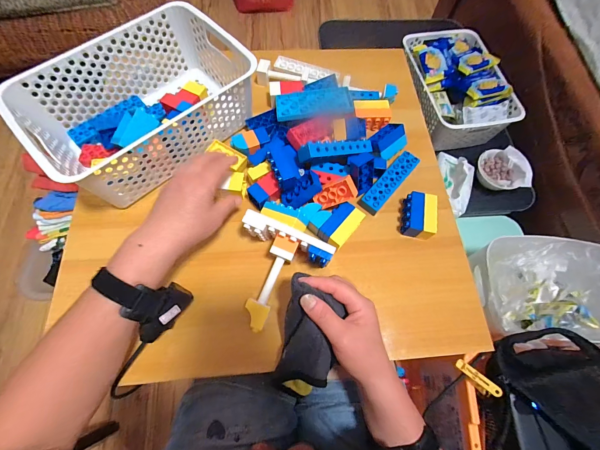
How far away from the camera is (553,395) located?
1.241ft

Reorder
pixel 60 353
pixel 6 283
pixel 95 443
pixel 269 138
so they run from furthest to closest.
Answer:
pixel 6 283 → pixel 95 443 → pixel 269 138 → pixel 60 353

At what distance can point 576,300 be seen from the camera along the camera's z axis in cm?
53.5

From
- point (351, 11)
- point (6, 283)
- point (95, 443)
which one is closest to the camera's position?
point (95, 443)

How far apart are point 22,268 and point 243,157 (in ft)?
3.016

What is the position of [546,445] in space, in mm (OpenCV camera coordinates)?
(324, 289, 372)

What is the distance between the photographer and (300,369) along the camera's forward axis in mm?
332

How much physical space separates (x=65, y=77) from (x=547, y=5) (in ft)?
3.358

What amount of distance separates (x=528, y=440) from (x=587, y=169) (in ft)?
1.873

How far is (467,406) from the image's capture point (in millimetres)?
388

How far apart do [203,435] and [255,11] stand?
1.701 metres

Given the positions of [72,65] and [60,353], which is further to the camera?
[72,65]

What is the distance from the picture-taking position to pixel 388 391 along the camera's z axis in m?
0.309

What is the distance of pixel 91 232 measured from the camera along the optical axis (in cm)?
45.1

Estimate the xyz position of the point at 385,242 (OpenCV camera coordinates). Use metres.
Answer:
(0.135, 0.028, 0.450)

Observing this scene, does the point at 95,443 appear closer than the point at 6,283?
Yes

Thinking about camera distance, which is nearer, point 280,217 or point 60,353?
point 60,353

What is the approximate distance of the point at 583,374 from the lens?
1.301ft

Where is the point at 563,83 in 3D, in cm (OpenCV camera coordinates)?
(60.9, -32.7, 65.4)

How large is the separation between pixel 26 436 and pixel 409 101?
68.3cm

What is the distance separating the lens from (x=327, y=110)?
48.4 centimetres

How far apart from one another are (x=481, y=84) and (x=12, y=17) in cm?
132.9

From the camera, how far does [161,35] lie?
1.570ft
